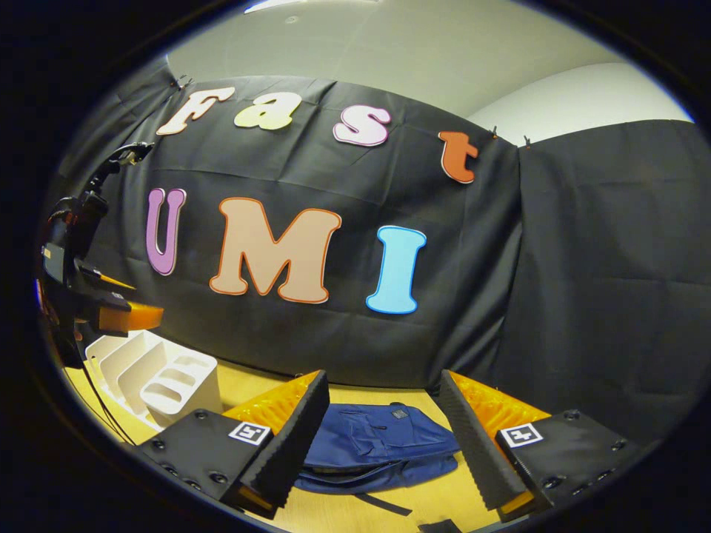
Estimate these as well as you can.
Of the point at 409,365 and the blue schoolbag at 381,443, the camera is closer to the blue schoolbag at 381,443.
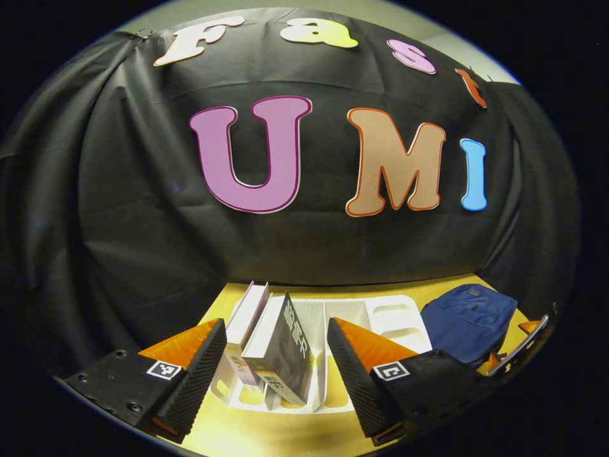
Of the white bookshelf at 381,314 and the point at 405,153, the camera is closer to the white bookshelf at 381,314.
